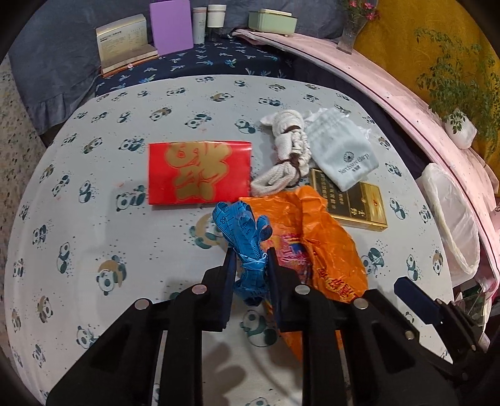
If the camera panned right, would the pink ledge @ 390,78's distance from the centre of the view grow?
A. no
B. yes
A
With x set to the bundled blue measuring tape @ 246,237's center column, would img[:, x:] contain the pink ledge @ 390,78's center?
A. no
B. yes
B
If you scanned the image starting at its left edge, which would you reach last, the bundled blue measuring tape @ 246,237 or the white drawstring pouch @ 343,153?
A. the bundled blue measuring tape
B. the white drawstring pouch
B
